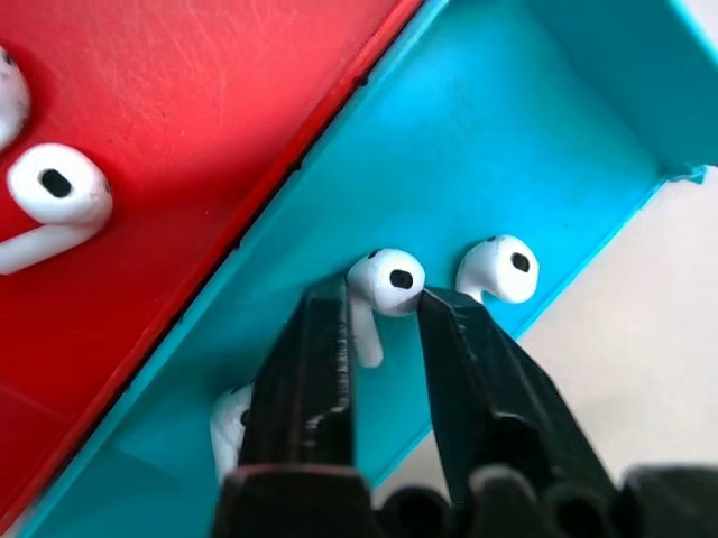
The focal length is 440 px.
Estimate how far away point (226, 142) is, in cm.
9.6
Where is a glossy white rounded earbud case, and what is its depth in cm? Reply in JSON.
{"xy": [499, 266], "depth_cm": 10.8}
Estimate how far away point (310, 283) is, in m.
0.11
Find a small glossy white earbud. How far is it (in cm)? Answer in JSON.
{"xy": [56, 184], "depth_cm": 8.2}
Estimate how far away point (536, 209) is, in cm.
11.9
